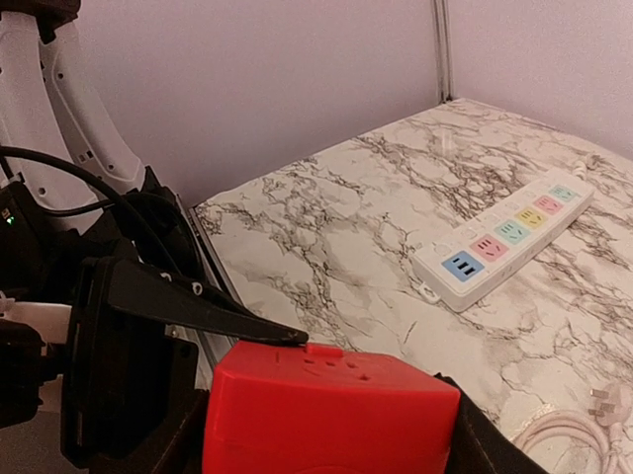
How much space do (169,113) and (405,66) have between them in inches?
22.10

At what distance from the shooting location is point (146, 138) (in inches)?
21.74

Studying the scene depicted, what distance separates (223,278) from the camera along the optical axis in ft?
1.39

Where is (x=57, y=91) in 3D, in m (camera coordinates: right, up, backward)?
(-0.225, 0.129, -0.231)

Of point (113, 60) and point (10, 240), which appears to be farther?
point (113, 60)

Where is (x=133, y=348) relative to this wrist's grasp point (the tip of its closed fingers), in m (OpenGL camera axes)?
(-0.079, 0.001, -0.039)

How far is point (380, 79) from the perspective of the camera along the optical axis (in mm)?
734

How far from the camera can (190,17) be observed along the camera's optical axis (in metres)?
0.48

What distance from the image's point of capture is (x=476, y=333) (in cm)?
28.9

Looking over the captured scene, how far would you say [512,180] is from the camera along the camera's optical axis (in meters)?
0.46

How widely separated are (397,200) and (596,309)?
304 mm

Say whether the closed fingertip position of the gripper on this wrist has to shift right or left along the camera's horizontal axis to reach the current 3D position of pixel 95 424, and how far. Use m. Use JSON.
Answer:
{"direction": "left", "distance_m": 0.089}

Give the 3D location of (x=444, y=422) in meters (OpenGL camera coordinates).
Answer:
(0.032, -0.044, -0.068)

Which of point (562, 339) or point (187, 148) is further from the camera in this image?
point (187, 148)

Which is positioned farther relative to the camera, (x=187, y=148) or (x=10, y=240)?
(x=187, y=148)

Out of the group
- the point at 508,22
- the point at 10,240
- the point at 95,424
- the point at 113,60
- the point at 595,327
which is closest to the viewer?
the point at 95,424

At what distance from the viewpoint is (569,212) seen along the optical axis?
0.34m

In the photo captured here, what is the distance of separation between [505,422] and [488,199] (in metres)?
0.31

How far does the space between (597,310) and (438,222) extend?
22.9cm

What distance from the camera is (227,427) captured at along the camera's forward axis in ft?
0.21

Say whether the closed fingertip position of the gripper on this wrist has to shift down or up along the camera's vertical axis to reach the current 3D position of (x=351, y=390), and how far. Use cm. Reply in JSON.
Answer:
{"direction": "up", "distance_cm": 1.8}

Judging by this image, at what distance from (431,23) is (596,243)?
68.5 centimetres

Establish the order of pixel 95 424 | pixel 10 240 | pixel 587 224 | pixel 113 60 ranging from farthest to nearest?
pixel 113 60
pixel 587 224
pixel 10 240
pixel 95 424

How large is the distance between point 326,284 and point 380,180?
226 millimetres

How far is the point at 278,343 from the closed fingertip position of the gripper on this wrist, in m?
0.03

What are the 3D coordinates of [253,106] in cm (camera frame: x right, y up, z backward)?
(-10.6, 24.9, -62.6)

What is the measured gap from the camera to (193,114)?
1.886 feet
